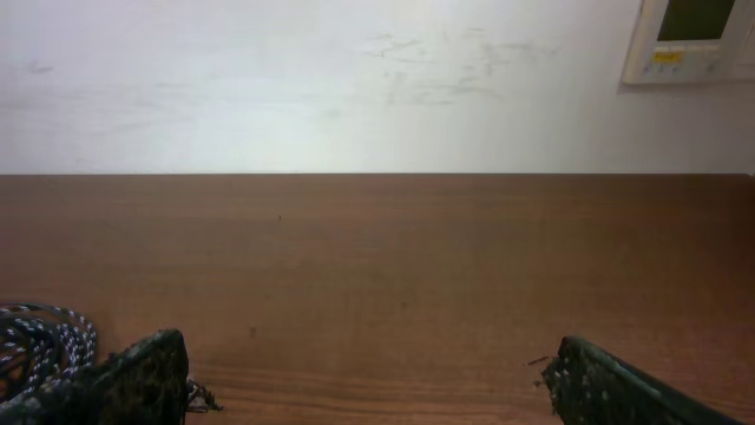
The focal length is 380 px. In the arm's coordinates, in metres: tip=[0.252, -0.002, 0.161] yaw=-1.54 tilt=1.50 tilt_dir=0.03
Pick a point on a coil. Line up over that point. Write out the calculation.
Coil: at (41, 337)
Spot straight below the gripper: below the image
Error right in the image ≈ -0.281 m
Error up in the image ≈ 0.157 m
Image right, in the arm's axes = (cos(yaw), sin(yaw)) = (cos(-1.54), sin(-1.54)) = (0.031, -1.000)
Image up, in the arm's axes = (-sin(yaw), cos(yaw)) = (1.000, 0.031)
Move = error right × image right + error up × image up = -0.281 × (0.031, -1.000) + 0.157 × (1.000, 0.031) = (0.148, 0.286) m
Target = tip + move = (0.252, -0.002) + (0.148, 0.286) = (0.400, 0.284) m
Length of the move = √(0.148² + 0.286²) = 0.322 m
Already lined up (within 0.02 m)? 0.322 ≥ 0.02, so no
